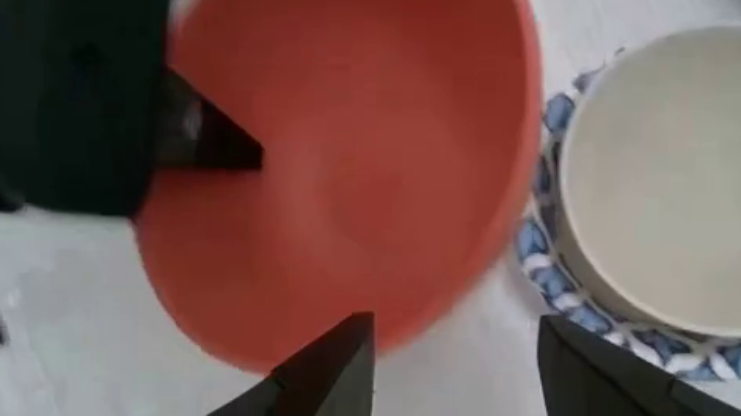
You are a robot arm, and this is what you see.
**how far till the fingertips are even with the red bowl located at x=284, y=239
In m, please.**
0.114 m.

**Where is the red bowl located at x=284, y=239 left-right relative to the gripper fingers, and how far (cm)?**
6.4 cm left.

